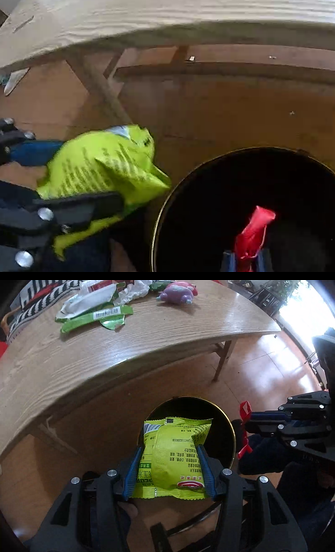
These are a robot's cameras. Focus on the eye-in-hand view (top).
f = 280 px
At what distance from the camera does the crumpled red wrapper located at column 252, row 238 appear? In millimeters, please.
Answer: Maybe 109 mm.
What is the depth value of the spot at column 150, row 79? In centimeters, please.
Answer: The camera is 84.5 cm from the spot at column 150, row 79.
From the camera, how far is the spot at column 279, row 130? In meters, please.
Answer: It's about 0.568 m away.
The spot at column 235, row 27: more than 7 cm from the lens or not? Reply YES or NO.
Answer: YES
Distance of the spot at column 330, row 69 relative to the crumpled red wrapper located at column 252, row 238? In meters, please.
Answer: Estimated: 0.620 m.
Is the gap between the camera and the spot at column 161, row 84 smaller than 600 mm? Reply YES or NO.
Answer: NO
